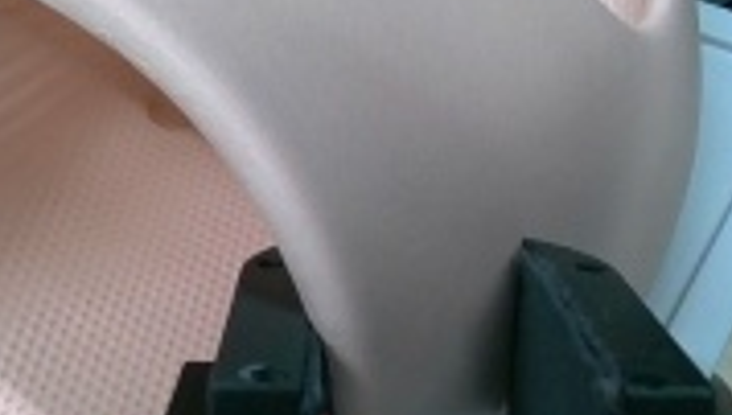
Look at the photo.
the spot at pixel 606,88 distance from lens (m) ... 0.122
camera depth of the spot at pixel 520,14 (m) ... 0.109
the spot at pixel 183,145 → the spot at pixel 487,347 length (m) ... 0.086
